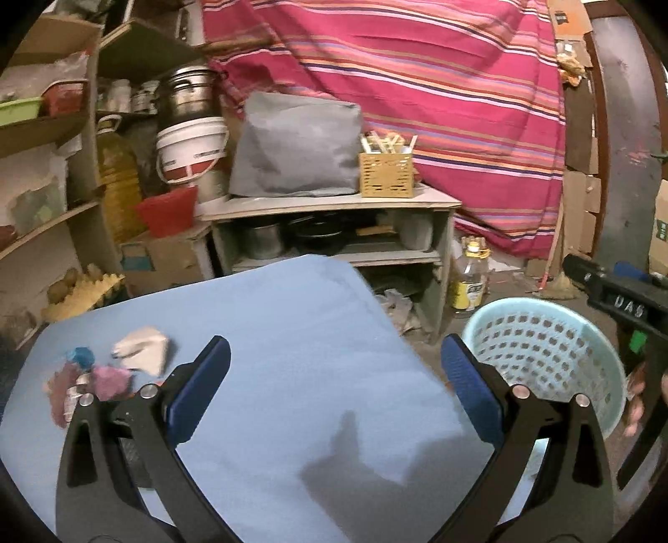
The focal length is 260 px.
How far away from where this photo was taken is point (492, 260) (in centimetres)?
129.0

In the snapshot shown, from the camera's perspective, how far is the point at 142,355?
0.250 metres

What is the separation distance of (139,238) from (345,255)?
0.704 metres

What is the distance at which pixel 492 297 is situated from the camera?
1.150 m

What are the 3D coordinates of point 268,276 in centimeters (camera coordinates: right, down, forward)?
(-11.7, 1.9, 45.0)

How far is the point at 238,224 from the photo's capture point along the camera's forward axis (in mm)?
841

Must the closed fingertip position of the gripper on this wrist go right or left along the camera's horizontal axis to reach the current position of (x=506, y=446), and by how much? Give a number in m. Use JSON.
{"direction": "right", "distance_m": 0.043}

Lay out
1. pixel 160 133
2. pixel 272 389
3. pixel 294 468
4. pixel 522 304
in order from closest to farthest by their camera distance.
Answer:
pixel 294 468
pixel 272 389
pixel 522 304
pixel 160 133

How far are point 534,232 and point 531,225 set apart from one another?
5.4 cm

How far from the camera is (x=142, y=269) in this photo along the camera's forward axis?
2.122 ft

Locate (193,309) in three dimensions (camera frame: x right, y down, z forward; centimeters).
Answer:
(-22.6, 7.0, 36.6)

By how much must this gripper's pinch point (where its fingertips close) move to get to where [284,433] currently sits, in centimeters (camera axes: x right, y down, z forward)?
(-4.4, 11.3, 5.9)

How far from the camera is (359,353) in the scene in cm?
27.8

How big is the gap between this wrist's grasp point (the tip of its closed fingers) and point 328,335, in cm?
18.6

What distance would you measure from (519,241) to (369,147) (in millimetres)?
1033

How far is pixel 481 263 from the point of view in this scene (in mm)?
969

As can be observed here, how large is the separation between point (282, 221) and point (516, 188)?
111.0cm

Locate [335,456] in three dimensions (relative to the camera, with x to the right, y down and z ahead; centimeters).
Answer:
(0.1, 15.5, 16.8)

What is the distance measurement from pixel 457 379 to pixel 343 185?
729mm

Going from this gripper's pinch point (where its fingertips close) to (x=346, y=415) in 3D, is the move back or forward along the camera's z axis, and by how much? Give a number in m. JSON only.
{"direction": "forward", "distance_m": 0.075}

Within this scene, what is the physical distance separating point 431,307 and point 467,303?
0.224m

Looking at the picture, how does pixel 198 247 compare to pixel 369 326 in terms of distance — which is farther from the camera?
pixel 198 247

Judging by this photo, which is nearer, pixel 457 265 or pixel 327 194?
pixel 327 194

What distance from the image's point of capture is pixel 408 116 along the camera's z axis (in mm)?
877

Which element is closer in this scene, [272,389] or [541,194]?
[272,389]

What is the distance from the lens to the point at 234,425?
19.5cm

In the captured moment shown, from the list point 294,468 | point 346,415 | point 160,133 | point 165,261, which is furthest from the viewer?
point 160,133
